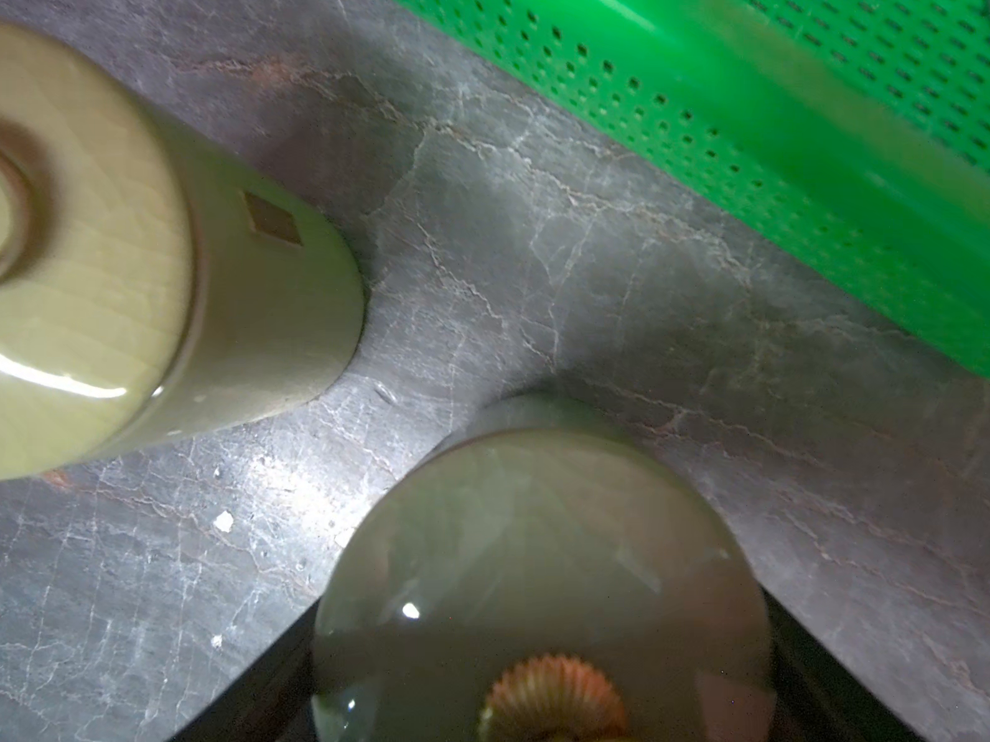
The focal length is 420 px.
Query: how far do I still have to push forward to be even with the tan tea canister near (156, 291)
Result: 1.0 centimeters.
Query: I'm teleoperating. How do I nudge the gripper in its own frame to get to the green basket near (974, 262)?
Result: 6.6 centimeters right / 7.3 centimeters up / 0.1 centimeters forward.
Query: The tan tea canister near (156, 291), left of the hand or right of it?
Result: Left.
